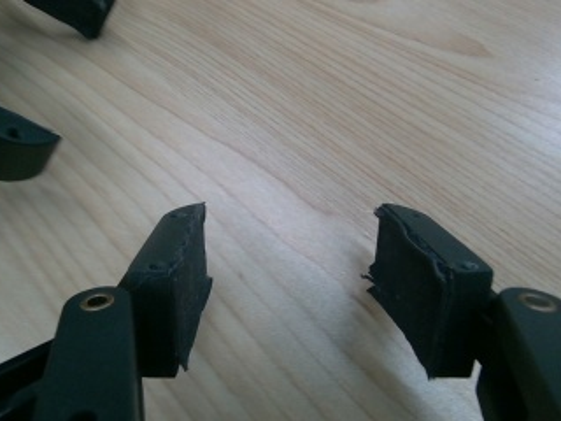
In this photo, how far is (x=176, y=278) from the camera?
6.7cm

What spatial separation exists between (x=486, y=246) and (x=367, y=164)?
4.5 centimetres

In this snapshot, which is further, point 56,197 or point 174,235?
point 56,197

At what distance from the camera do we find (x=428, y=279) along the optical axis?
73mm

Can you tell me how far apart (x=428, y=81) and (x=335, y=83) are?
0.035 m

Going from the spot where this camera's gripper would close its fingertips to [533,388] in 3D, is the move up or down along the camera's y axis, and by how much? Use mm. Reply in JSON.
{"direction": "down", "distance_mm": 17}

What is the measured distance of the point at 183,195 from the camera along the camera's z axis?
0.418ft

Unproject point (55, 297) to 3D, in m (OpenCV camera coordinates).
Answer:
(-0.070, 0.027, 0.113)

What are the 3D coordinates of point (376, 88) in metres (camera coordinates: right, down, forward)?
(0.036, -0.046, 0.146)

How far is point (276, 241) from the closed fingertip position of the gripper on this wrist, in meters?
0.010

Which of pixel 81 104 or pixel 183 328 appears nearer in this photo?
pixel 183 328

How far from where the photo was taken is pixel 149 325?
0.067 metres

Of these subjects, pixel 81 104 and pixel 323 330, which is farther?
pixel 81 104

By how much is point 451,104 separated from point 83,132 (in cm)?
13.7

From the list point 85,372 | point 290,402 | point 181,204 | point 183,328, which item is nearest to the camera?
point 85,372

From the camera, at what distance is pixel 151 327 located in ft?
0.221

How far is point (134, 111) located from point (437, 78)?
11.6 centimetres

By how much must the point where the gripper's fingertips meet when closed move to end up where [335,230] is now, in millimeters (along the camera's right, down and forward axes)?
(15, 0, 9)

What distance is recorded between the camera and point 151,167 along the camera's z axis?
132 millimetres

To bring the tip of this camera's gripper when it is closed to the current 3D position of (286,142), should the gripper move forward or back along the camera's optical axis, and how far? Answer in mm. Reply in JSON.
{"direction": "forward", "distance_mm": 23}

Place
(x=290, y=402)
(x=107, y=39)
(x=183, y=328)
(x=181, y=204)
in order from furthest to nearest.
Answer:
1. (x=107, y=39)
2. (x=181, y=204)
3. (x=290, y=402)
4. (x=183, y=328)

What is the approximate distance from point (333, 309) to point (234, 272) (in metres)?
0.032

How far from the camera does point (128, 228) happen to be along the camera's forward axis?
0.122m

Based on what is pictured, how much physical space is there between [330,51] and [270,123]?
0.042 m

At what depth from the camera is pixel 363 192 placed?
12.8 cm

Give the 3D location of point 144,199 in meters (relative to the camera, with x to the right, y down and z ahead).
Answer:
(-0.046, -0.004, 0.127)

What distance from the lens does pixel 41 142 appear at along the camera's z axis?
10.3 centimetres
